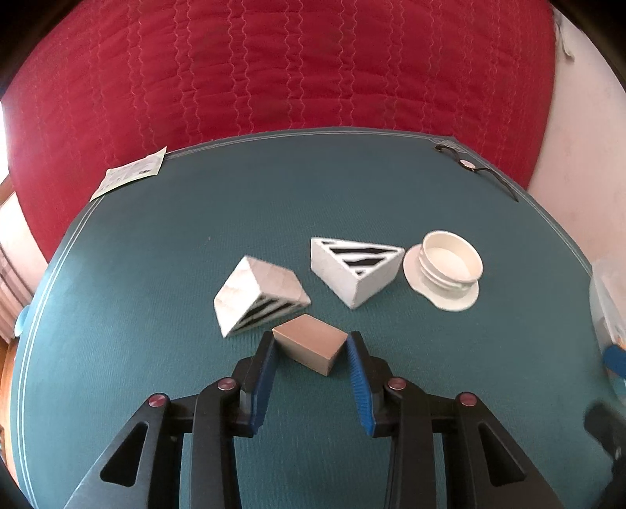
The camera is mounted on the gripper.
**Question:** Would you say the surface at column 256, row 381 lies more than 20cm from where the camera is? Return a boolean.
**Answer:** False

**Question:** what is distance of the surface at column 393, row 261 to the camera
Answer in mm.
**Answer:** 140mm

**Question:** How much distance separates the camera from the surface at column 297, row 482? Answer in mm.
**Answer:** 83mm

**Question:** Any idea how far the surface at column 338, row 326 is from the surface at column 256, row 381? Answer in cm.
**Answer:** 7.0cm

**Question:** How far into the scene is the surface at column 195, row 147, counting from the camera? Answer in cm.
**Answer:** 34.8cm

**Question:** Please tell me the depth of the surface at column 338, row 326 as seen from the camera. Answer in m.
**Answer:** 0.141m

